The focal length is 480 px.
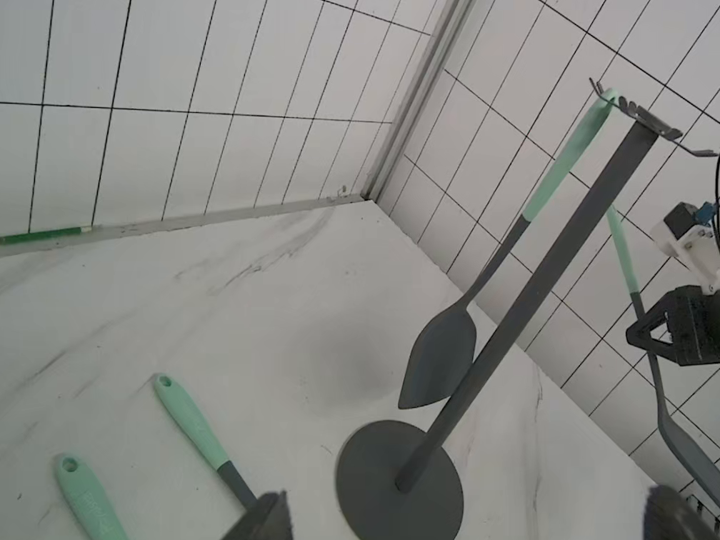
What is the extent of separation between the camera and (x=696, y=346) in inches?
14.81

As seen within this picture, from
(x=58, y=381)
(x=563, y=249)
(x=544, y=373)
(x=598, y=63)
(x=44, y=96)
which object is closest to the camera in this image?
(x=563, y=249)

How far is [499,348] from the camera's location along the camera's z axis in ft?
1.319

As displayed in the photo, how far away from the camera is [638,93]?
59.1 cm

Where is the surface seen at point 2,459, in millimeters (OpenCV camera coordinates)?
(-247, 124, 414)

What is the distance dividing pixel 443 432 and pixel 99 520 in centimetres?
26.7

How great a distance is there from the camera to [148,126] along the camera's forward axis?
593 millimetres

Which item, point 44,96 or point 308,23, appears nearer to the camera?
point 44,96

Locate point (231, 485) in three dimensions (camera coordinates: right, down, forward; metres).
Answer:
(-0.101, 0.169, 0.450)

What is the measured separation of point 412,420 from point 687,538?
1.697ft

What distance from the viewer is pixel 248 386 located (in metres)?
0.527

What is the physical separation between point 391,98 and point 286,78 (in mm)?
231

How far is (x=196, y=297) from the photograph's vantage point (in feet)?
1.910

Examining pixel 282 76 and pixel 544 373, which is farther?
pixel 544 373

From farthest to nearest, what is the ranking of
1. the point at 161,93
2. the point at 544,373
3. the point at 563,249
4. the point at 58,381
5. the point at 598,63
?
the point at 544,373 → the point at 598,63 → the point at 161,93 → the point at 58,381 → the point at 563,249

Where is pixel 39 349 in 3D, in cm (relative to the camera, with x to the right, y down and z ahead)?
(-26.3, 6.0, 47.9)

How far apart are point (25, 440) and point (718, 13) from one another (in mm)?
810

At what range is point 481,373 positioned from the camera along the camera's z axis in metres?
0.418

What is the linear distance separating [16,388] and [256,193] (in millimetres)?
401

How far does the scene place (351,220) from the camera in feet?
2.736

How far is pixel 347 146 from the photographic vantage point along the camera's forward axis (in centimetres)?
85.1

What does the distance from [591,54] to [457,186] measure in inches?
11.68

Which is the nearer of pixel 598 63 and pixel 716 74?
pixel 716 74
